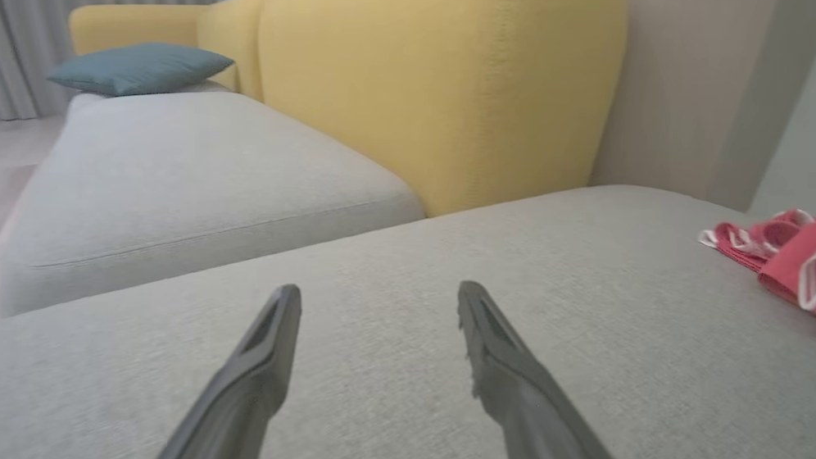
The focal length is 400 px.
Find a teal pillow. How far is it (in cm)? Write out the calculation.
Location: (152, 68)
Opposite edges: (50, 76), (233, 62)
Apparent size = √((233 - 50)² + (76 - 62)²) = 184 px
True size ≈ 64.5 cm
Distance from the camera = focal length × true size / apparent size = 400 × 64.5 / 184 = 140.2 cm
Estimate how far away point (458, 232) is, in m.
0.397
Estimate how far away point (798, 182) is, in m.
0.675
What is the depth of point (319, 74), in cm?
96.2
